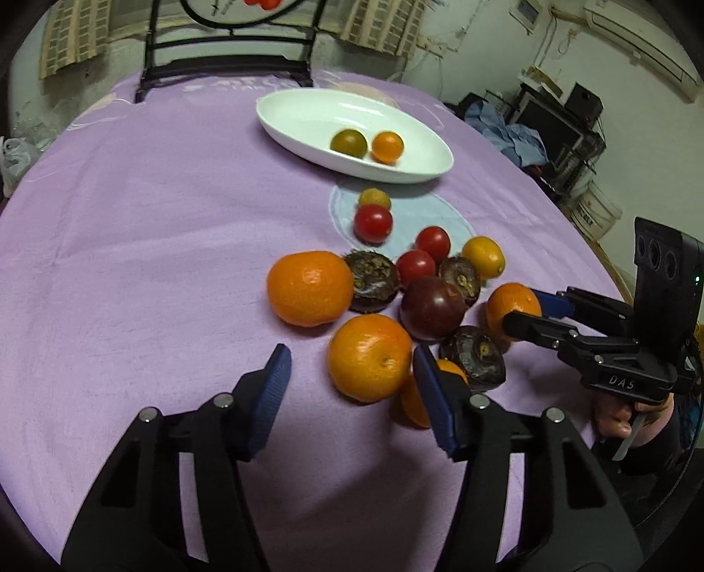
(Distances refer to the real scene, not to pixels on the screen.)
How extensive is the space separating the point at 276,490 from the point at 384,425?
0.209 ft

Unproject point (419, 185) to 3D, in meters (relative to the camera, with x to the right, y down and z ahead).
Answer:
(0.078, -0.109, 0.292)

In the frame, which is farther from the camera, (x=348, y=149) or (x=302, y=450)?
(x=348, y=149)

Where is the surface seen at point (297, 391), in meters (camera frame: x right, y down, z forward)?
(-0.027, 0.056, 0.125)

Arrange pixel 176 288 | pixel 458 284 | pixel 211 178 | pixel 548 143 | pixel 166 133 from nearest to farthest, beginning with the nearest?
pixel 176 288 < pixel 458 284 < pixel 211 178 < pixel 166 133 < pixel 548 143

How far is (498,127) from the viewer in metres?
1.023

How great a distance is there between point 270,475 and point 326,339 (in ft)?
0.264

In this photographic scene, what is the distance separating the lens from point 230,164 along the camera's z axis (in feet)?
0.723

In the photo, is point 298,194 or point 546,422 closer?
point 546,422

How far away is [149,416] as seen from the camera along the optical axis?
57 millimetres

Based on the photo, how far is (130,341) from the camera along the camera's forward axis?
107 millimetres

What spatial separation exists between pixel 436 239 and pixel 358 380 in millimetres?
128

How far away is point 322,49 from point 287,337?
4.093 ft

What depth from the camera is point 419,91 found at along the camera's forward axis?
67.2 centimetres

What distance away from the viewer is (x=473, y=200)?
1.025 ft

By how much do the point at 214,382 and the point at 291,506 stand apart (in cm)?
7.0

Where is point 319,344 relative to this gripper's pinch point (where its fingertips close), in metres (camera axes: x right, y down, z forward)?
(-0.018, 0.001, 0.015)

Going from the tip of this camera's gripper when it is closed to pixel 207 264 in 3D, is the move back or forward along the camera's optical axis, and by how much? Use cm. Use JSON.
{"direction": "forward", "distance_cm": 2.2}

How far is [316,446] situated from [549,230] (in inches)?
17.25

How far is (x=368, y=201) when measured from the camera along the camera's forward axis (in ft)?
0.704

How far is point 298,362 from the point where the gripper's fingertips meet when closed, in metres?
0.030

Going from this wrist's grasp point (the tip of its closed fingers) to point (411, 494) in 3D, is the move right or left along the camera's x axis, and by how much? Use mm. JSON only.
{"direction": "right", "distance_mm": 30}

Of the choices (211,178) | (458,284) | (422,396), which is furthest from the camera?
(211,178)

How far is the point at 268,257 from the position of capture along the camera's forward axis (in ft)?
0.561

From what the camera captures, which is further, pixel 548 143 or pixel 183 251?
pixel 548 143

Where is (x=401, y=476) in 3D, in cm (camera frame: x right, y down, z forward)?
(2.4, 9.8, 10.7)

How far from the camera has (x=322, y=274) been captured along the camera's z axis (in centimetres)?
12.6
